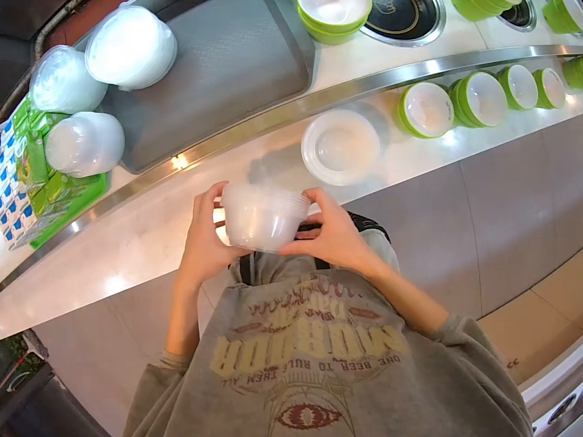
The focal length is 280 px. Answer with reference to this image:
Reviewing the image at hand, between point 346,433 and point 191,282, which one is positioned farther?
point 191,282

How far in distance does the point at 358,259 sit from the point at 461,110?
0.378 meters

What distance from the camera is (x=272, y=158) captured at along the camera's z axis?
59.7 cm

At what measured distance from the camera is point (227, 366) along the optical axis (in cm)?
30.8

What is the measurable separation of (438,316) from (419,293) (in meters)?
0.052

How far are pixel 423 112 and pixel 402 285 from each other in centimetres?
35.6

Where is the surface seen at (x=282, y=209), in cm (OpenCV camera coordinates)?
(-1.3, -1.4, 41.1)

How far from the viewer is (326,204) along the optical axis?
40.5 centimetres

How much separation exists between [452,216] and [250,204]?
1.548 metres

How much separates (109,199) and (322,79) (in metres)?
0.609

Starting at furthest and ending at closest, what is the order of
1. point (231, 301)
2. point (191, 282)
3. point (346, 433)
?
point (231, 301) > point (191, 282) > point (346, 433)

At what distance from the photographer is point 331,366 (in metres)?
0.274

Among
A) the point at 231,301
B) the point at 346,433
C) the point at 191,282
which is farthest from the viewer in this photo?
the point at 231,301

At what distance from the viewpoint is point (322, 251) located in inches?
15.64

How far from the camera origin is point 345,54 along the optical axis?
1.375ft

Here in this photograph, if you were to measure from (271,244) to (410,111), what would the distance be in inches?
15.53

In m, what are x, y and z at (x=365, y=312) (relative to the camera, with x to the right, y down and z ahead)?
(0.109, 0.137, 0.385)

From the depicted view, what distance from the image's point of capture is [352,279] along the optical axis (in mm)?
425

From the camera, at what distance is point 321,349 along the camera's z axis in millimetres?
300

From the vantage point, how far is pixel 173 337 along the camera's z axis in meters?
0.363

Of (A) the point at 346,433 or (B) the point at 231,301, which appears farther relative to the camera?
(B) the point at 231,301

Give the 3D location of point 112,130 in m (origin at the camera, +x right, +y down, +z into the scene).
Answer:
(-0.304, -0.155, 0.391)
